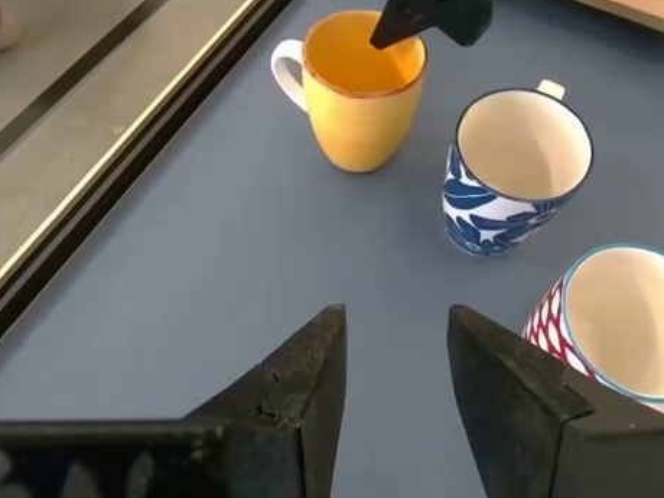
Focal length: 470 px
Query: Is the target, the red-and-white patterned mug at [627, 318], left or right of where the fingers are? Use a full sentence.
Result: From the hand's current position, the red-and-white patterned mug at [627, 318] is to the right.
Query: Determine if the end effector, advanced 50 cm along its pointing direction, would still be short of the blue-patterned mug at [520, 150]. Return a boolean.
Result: False
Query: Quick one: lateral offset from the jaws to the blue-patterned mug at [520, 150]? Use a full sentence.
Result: The lateral shift required before the jaws line up with the blue-patterned mug at [520, 150] is 10.0 cm right.
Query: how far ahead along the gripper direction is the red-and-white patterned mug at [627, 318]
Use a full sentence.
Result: Looking down the gripper's axis, the fingertips are behind the red-and-white patterned mug at [627, 318] by 16.6 cm.
